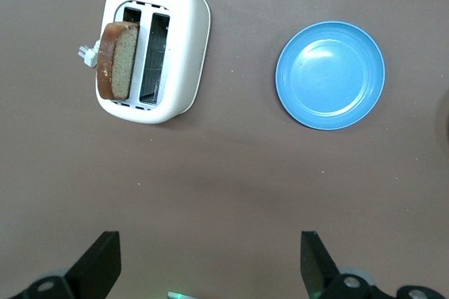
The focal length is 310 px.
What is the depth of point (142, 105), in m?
0.451
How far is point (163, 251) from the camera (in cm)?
67.2
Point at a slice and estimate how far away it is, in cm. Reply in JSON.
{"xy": [118, 43], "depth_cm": 38.0}
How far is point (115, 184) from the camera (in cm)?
65.0
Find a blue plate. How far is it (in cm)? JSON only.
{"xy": [331, 68], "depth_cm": 57.3}
